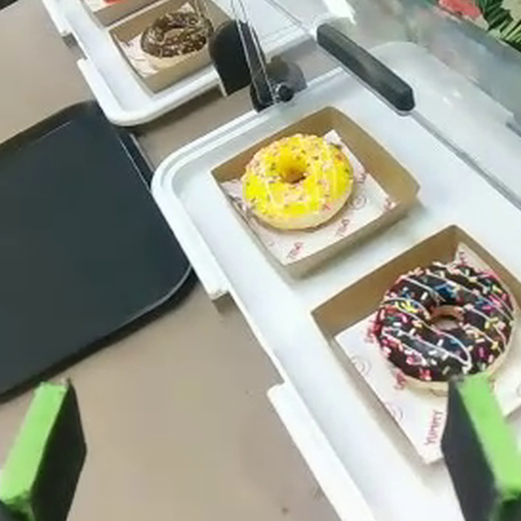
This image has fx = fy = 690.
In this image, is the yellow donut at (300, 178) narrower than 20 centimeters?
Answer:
yes
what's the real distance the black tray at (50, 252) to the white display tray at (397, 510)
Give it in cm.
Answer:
40.8
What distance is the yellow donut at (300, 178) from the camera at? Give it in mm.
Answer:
587
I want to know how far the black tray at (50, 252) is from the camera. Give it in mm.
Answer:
649
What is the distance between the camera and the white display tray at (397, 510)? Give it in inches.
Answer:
15.1
